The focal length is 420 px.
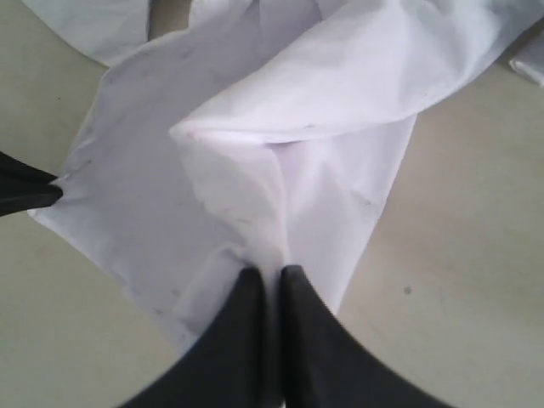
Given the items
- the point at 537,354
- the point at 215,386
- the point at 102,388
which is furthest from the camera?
the point at 102,388

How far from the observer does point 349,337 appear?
82 millimetres

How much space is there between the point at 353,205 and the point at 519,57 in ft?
0.436

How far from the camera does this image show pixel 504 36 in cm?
24.9

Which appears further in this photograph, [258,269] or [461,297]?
[461,297]

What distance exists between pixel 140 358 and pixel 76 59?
0.858 feet

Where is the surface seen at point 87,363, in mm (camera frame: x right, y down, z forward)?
(-151, 146, 348)

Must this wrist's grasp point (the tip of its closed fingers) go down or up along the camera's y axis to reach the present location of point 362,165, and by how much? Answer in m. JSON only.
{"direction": "up", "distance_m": 0.047}

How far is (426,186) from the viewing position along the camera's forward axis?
0.894 ft

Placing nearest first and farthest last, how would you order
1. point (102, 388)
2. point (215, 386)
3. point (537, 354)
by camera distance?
1. point (215, 386)
2. point (537, 354)
3. point (102, 388)

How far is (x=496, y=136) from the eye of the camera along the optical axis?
0.262 m

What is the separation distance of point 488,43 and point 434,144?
65mm

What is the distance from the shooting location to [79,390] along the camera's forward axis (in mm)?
349

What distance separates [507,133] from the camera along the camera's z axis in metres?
0.260

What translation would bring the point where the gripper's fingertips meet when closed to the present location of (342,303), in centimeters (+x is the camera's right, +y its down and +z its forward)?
(4.7, 4.6, 16.4)

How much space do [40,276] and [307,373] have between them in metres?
0.370

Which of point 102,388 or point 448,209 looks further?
point 102,388

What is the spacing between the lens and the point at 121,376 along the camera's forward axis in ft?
1.105

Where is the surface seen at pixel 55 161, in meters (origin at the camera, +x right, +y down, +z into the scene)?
(-0.191, -0.023, 0.374)

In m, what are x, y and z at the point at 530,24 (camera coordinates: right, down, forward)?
(0.155, -0.097, 0.251)

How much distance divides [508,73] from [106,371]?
0.364 m

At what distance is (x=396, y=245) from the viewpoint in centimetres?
27.6

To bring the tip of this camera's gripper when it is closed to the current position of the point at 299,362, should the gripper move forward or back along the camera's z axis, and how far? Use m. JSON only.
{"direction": "back", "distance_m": 0.045}

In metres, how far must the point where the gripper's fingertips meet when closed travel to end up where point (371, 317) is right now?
0.178

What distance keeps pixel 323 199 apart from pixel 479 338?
0.415ft

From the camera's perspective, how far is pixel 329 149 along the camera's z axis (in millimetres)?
255

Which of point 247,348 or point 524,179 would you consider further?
point 524,179
